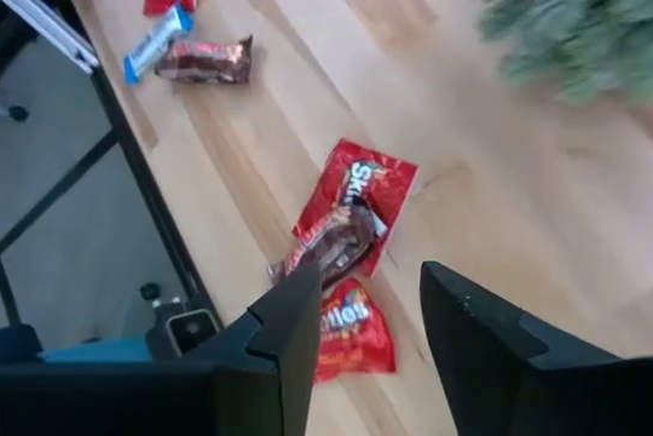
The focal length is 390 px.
- Q: how far are the fingertips from the red candy at (x=358, y=345)? Measure in centimetres. Roughly is fine. Answer in JSON.
- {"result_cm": 17}
- Which way and how far, horizontally and vertically, to line the fingers up with the dark brown candy at (x=198, y=62)? Measure in centimetres. Roughly is fine. Answer in JSON. Positive means right and down.
- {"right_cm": -13, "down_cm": -6}
- Tell me how much farther the gripper must advance to line up with the dark brown candy at (x=198, y=62). Measure in centimetres. Roughly is fine. Answer in JSON.
- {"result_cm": 25}
